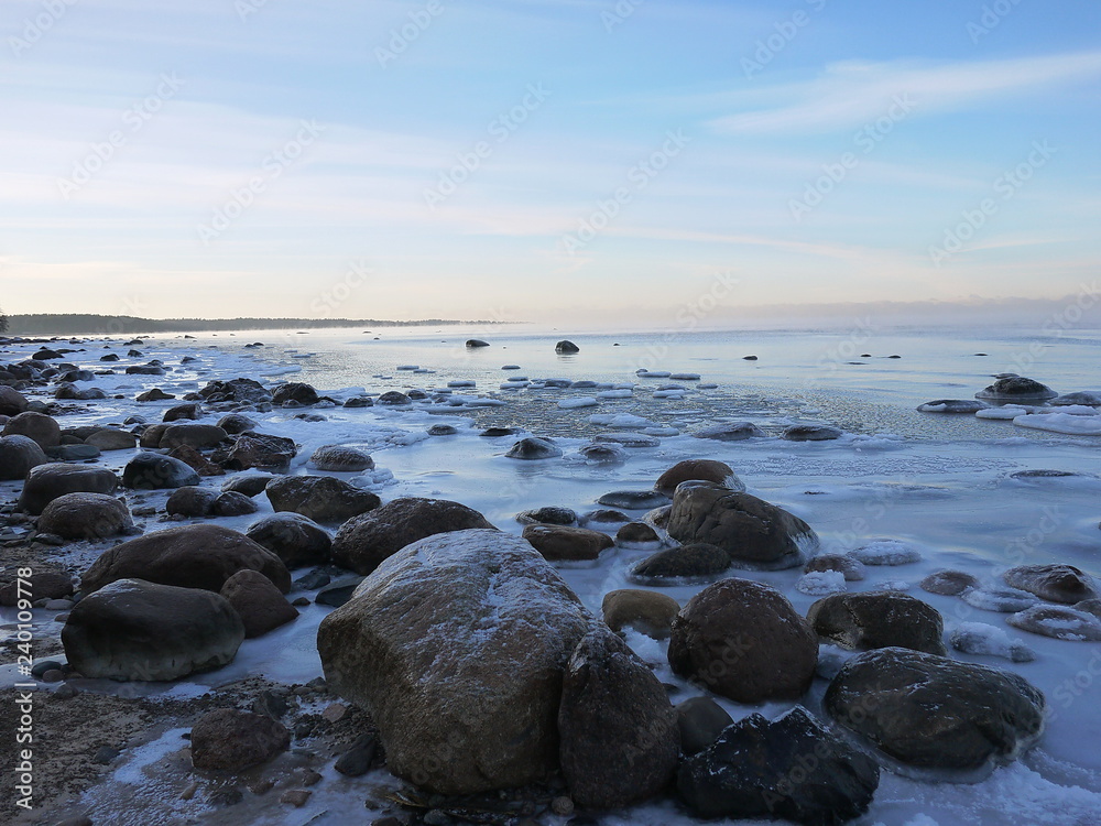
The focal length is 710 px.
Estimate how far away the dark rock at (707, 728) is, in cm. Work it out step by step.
Opposite edges: (695, 696), (694, 754)
Physical size ≈ 21.2 cm
Size in pixels = √((695 - 694)² + (754 - 696)²) = 58 px
Distance from the camera = focal length · physical size / size in pixels = 710 · 21.2 / 58 = 259.5 cm
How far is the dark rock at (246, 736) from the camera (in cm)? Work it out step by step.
Opposite edges: (191, 740), (289, 740)
Physical size ≈ 35.0 cm
Size in pixels = 289 - 191 = 98 px
Distance from the camera = focal length · physical size / size in pixels = 710 · 35.0 / 98 = 253.6 cm
